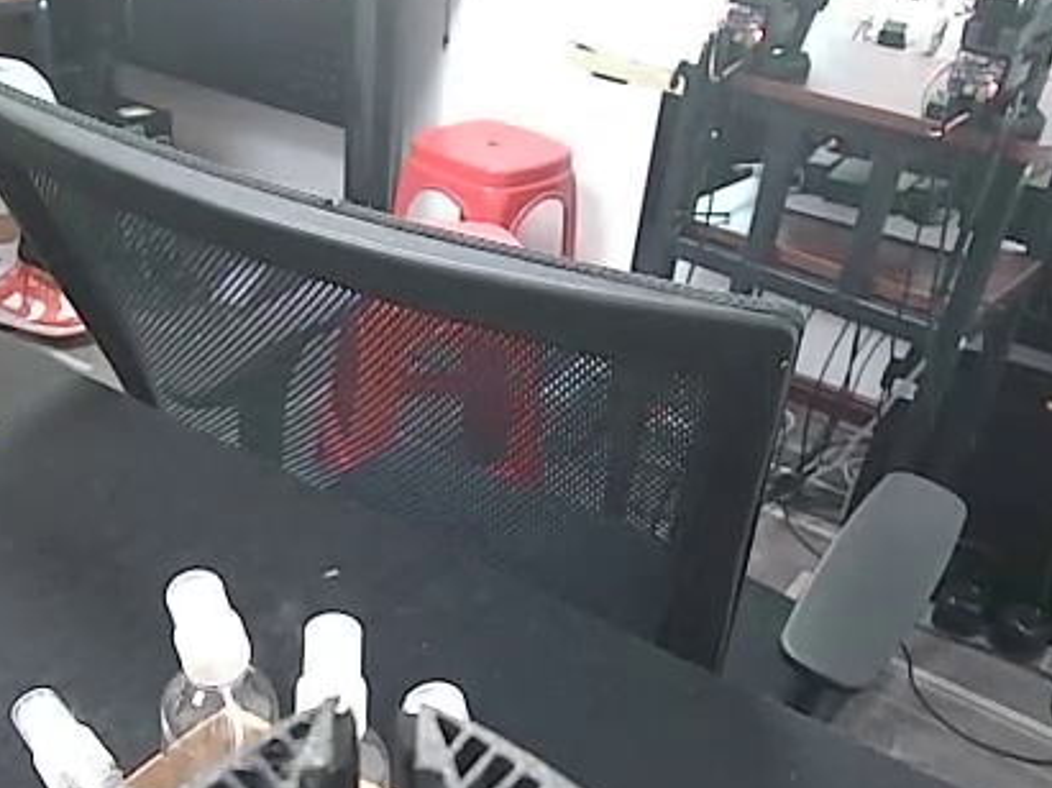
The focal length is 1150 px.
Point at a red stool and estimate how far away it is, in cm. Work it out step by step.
Location: (500, 170)
Edge pixels: (407, 159), (574, 198)
Size in pixels = √((574 − 407)² + (198 − 159)²) = 171 px
Physical size ≈ 28.2 cm
Depth = focal length × physical size / size in pixels = 1150 × 28.2 / 171 = 189.6 cm
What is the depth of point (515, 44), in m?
1.93
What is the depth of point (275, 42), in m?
2.06
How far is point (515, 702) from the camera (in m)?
0.51
